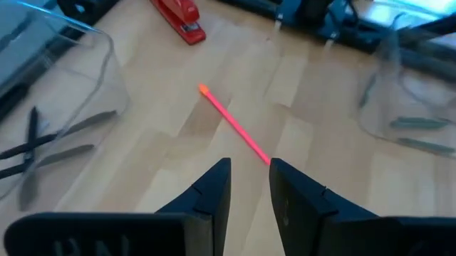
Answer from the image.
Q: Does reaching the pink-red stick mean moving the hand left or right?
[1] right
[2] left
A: [2]
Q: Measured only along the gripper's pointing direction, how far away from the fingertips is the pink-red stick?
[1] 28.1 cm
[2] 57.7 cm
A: [1]
